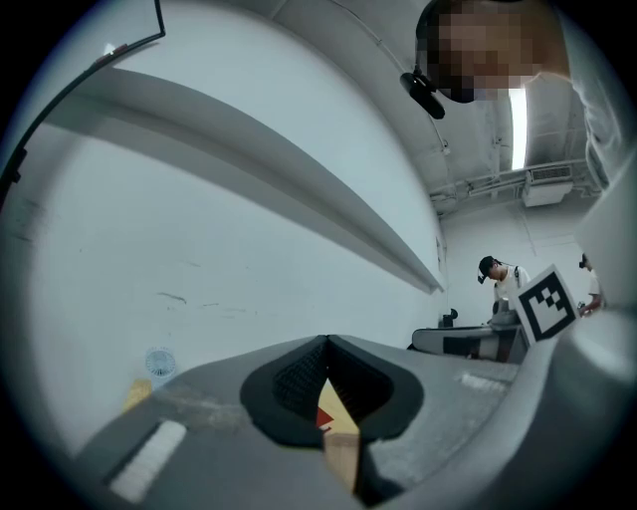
what is distance of pixel x=356, y=334 to the camera
In inches, please. Just the number.
27
Find the difference in distance from the camera, pixel x=406, y=324 versus pixel x=231, y=291. In inches, please. Just the number.
30
Which is closer: pixel x=251, y=244, pixel x=335, y=134?
pixel x=251, y=244
